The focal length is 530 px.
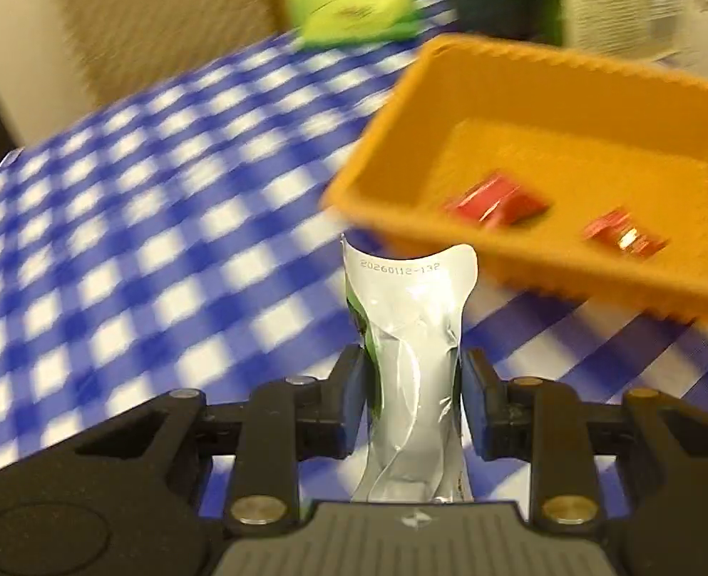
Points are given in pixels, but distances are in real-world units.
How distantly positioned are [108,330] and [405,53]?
38.6cm

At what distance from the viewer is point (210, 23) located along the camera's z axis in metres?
0.976

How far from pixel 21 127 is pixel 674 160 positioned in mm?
1442

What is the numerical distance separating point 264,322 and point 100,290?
0.456 feet

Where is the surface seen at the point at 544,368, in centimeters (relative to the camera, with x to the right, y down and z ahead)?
(10.5, 4.7, 28.2)

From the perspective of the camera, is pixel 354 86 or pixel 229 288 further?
pixel 354 86

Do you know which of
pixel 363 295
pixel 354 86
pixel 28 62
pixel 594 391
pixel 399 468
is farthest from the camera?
pixel 28 62

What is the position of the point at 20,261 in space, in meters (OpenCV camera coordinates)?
(-0.291, -0.014, 0.397)

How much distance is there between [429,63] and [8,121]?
1.278 m

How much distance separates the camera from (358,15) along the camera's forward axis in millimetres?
490

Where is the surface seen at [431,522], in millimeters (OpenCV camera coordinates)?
(9, 30, 62)

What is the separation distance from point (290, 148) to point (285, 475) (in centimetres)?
38.5

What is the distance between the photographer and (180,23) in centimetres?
95.2

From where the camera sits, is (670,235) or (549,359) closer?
(549,359)

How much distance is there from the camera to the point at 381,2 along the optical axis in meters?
0.480

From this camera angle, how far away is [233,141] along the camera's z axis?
442mm

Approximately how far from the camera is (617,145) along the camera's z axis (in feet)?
1.239

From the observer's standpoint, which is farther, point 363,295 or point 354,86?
point 354,86

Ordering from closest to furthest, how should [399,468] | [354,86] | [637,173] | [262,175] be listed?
[399,468]
[637,173]
[262,175]
[354,86]

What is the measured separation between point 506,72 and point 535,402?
35.8 centimetres

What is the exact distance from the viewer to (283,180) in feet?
1.336

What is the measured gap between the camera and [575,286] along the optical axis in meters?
0.290

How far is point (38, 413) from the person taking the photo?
30.6cm
